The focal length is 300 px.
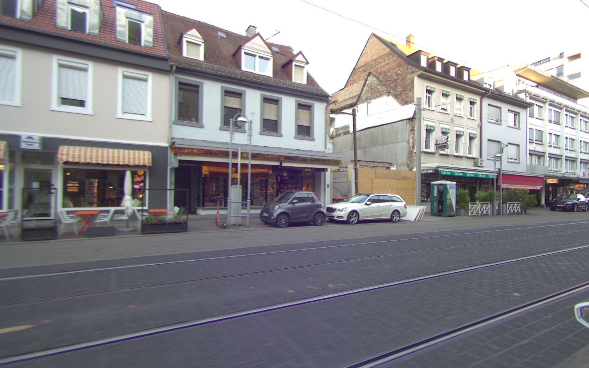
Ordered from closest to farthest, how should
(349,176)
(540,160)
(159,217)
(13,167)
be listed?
1. (159,217)
2. (13,167)
3. (349,176)
4. (540,160)

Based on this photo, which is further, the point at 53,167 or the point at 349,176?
the point at 349,176

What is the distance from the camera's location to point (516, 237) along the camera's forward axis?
9.24 m

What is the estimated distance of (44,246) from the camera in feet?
25.2

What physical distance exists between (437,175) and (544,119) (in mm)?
20636

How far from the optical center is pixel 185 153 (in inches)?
531

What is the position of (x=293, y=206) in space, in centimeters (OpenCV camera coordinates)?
(-16, 84, 1313)

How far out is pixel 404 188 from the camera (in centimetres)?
2298

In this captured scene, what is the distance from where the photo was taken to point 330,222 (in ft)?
46.1

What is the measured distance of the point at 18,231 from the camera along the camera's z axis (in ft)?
32.1

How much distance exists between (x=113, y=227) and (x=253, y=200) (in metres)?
7.89

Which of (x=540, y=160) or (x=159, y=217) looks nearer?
(x=159, y=217)

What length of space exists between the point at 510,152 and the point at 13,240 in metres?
38.0

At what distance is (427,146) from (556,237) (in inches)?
641

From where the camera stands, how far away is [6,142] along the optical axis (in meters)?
11.7

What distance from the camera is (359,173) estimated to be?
20.7 meters

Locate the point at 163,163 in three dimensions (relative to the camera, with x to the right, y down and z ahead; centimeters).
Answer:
(-642, -106, 1452)

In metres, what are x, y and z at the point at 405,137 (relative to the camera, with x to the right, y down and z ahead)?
(8.58, -3.69, 23.82)

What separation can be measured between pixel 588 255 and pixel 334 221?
30.1ft

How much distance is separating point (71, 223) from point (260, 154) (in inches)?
327

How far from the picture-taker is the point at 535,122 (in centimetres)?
3445

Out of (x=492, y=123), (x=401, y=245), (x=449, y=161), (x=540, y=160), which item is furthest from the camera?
(x=540, y=160)

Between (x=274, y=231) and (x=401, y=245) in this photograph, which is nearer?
(x=401, y=245)
